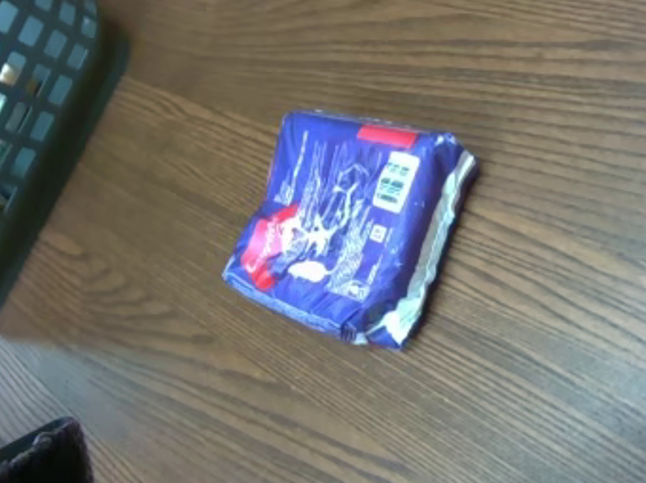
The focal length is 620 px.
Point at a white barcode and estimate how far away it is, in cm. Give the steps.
Position in the image: (394, 182)
Edge pixels: (385, 209), (405, 154)
Span in the image = √((405 − 385)² + (209 − 154)²) = 59 px
Physical span ≈ 3.3 cm
Distance = focal length × physical span / span in the image = 620 × 3.3 / 59 = 34.7 cm
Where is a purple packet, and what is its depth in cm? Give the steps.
Position in the image: (343, 237)
Edge pixels: (309, 327), (387, 123)
Span in the image = √((387 − 309)² + (327 − 123)²) = 218 px
Physical span ≈ 12.7 cm
Distance = focal length × physical span / span in the image = 620 × 12.7 / 218 = 36.1 cm
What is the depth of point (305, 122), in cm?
38.9
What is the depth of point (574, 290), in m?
0.345
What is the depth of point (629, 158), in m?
0.347
